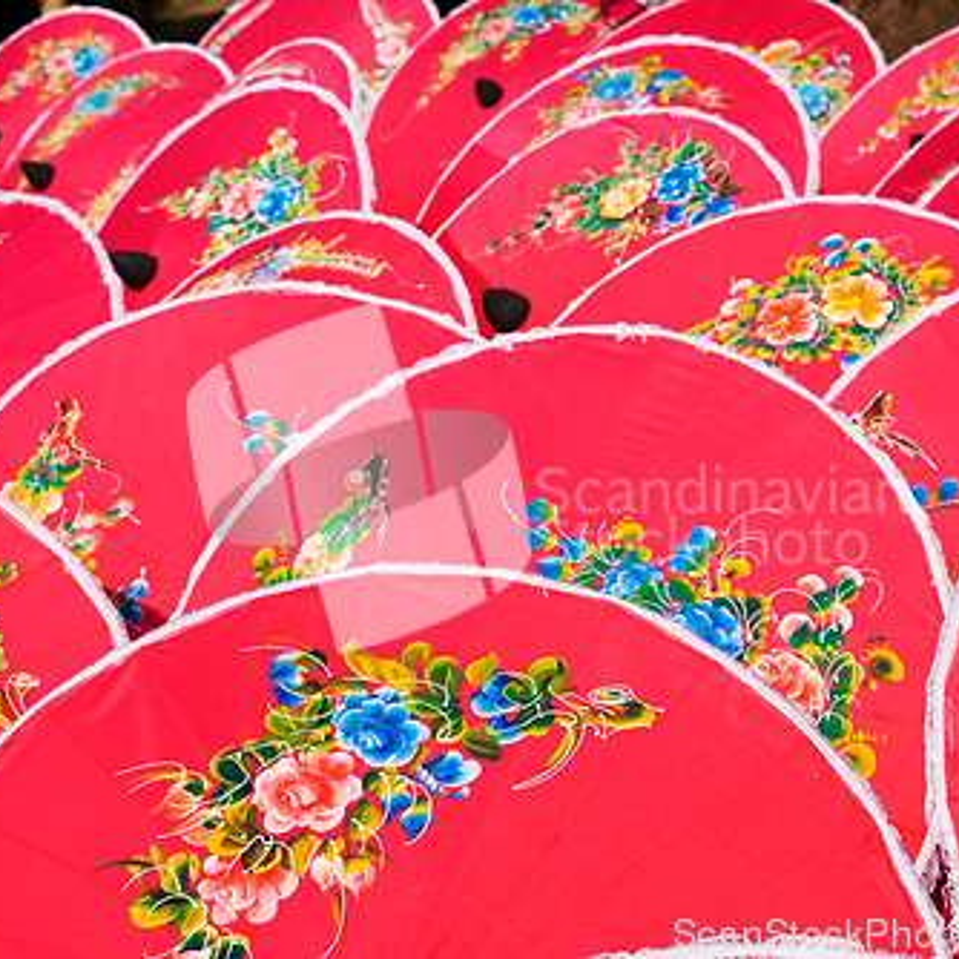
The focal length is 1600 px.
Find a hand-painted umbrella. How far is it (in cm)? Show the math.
Pixel: (633, 515)
Endpoints: (300, 440), (937, 601)
Apparent span = √((937 - 300)² + (601 - 440)²) = 657 px
Physical span ≈ 70.0 cm
Depth = focal length × physical span / apparent span = 1600 × 70.0 / 657 = 170.5 cm
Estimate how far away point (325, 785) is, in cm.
138.5
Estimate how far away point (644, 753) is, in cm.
136.5
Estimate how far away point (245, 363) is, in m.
2.023
